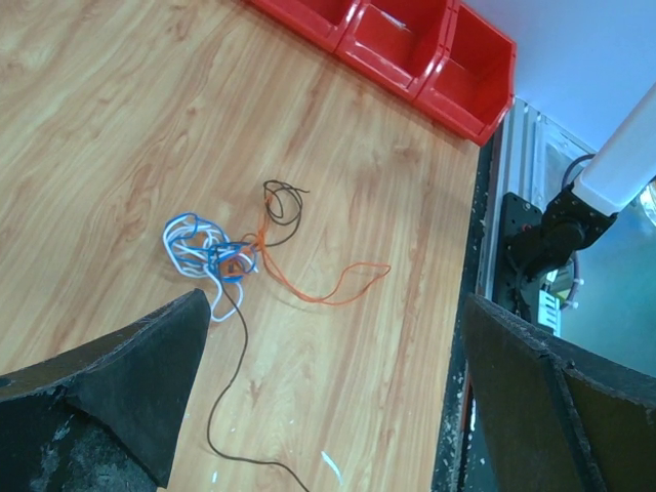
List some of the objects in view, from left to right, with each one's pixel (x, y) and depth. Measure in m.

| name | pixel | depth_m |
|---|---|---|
| blue and white wire | [195, 245] | 0.400 |
| orange wire | [258, 242] | 0.449 |
| black wire | [275, 188] | 0.481 |
| red plastic bin | [396, 44] | 0.657 |
| red plastic bin | [469, 91] | 0.689 |

